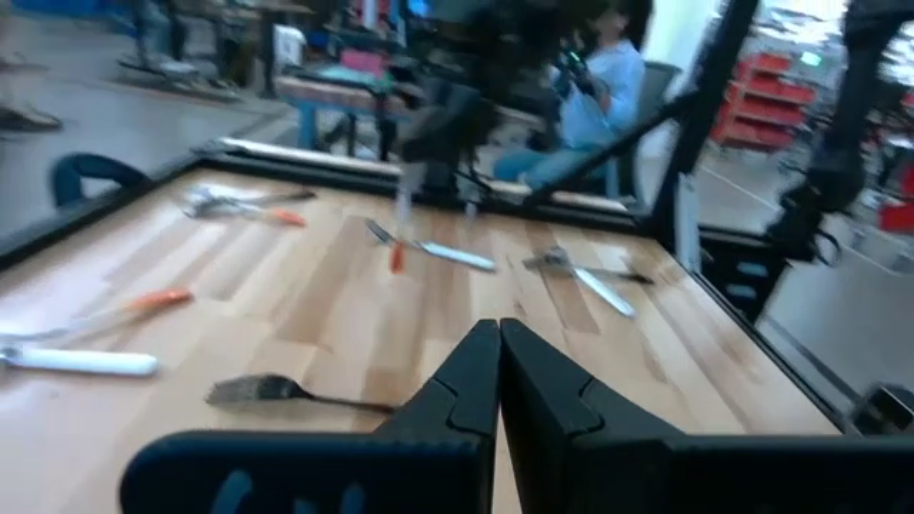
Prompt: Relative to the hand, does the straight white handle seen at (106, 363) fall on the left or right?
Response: left

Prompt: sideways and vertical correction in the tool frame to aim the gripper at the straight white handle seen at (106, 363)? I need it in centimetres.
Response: It's 25.5 centimetres left and 11.9 centimetres down in the gripper's frame.

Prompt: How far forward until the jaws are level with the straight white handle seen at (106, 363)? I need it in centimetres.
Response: The straight white handle seen at (106, 363): 17.5 centimetres.

